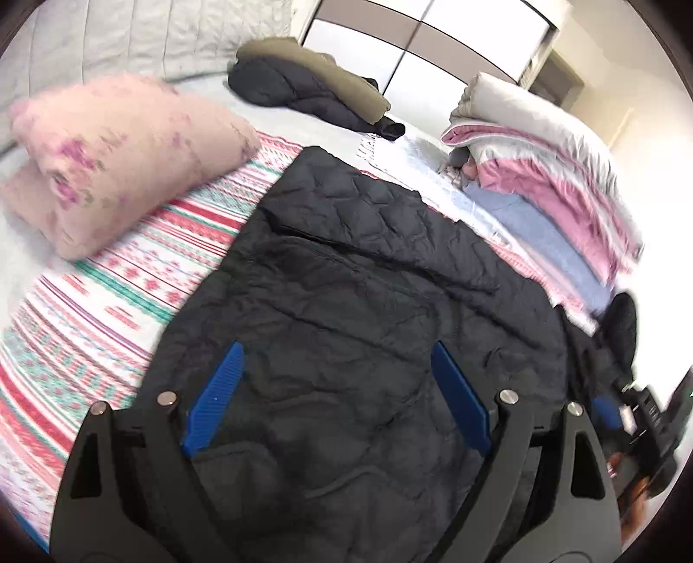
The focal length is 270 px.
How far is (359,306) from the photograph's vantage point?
24.9cm

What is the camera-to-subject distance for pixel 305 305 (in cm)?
23.3

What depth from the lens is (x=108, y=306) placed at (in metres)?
0.177

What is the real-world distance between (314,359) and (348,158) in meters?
0.476

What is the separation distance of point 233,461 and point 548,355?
44.8cm

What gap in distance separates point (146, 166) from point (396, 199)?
1.152 feet

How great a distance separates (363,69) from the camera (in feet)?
5.110

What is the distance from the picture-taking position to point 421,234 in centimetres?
35.9

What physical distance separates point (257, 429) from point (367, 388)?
0.310 feet

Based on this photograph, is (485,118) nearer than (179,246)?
No

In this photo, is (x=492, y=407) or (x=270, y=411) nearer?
(x=492, y=407)

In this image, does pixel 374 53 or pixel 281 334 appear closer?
pixel 281 334

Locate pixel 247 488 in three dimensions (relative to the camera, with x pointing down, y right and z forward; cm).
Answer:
(13.6, -5.7, 12.3)

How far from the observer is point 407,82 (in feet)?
5.093

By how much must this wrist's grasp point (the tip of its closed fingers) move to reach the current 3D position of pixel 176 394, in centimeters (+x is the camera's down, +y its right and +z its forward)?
(0.4, -5.1, -6.2)

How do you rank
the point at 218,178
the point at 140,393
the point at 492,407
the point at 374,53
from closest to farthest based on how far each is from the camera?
1. the point at 492,407
2. the point at 140,393
3. the point at 218,178
4. the point at 374,53

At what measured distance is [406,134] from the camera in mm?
920

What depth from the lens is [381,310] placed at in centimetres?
25.5

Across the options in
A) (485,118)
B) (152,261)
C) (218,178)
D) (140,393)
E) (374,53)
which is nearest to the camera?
(140,393)

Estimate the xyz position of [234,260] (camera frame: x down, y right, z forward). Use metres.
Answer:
(-0.014, -0.099, 0.245)

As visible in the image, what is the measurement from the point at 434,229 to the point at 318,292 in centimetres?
22.7

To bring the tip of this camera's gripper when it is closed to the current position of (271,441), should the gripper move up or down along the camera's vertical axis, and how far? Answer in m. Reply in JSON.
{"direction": "down", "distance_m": 0.077}

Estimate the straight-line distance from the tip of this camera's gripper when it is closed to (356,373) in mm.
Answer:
93

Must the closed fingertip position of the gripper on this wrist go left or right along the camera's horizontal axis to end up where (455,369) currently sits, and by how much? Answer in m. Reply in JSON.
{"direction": "right", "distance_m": 0.042}

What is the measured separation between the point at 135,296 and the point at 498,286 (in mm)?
475

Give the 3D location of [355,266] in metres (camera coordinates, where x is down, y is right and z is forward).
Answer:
(-0.009, 0.018, 0.267)

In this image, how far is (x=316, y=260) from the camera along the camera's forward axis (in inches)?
10.04
